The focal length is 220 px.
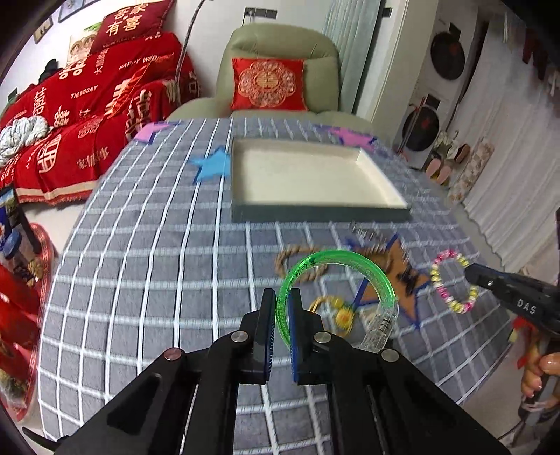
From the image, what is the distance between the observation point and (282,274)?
0.775 ft

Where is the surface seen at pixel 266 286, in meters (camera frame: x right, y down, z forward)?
(-0.017, 0.050, 0.227)

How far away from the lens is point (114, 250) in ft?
0.708

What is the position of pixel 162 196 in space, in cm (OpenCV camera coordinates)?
(-18.5, -6.6, 29.2)

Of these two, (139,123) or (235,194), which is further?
(139,123)

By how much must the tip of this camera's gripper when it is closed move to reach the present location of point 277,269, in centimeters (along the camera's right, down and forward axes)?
(-0.6, -0.1, 11.0)

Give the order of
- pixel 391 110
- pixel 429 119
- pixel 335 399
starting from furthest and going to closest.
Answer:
1. pixel 429 119
2. pixel 391 110
3. pixel 335 399

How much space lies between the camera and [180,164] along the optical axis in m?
0.355

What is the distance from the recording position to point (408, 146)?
1635 mm

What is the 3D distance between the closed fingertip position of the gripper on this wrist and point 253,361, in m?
0.066

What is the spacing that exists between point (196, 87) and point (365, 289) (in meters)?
1.712

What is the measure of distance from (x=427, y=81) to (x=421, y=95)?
157 millimetres

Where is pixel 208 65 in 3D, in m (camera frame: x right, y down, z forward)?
(-0.580, -1.370, 1.213)

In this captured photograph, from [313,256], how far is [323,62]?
4.844 ft

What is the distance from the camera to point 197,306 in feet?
0.650

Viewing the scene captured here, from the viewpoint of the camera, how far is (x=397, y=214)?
322 mm

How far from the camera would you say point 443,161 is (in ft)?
5.531

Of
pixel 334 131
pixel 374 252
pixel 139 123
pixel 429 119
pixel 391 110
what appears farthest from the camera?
pixel 429 119

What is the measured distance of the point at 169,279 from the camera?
0.690 feet

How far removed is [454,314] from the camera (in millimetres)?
229

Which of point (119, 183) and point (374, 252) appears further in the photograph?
point (119, 183)

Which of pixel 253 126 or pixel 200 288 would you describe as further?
pixel 253 126

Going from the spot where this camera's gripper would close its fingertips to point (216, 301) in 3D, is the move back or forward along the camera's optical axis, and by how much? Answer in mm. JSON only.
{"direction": "forward", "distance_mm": 75}

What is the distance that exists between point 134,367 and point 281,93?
4.005 ft

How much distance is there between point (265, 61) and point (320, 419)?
4.606ft

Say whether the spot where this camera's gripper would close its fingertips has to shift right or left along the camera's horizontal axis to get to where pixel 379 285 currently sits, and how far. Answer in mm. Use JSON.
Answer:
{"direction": "right", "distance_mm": 66}

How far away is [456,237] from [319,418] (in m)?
0.432
